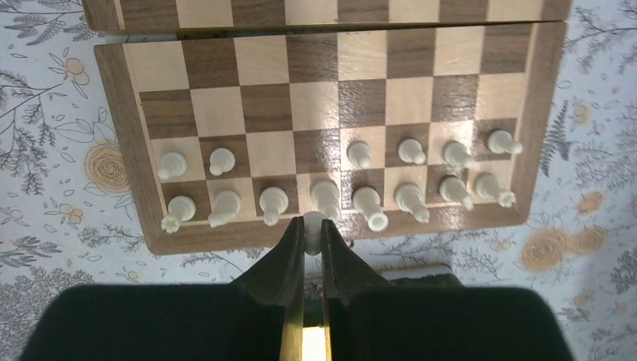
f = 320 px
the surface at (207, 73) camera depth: 7.7 inches
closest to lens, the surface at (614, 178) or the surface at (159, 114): the surface at (159, 114)
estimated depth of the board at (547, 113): 8.7 inches
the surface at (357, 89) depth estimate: 8.1 inches
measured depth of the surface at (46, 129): 8.8 inches
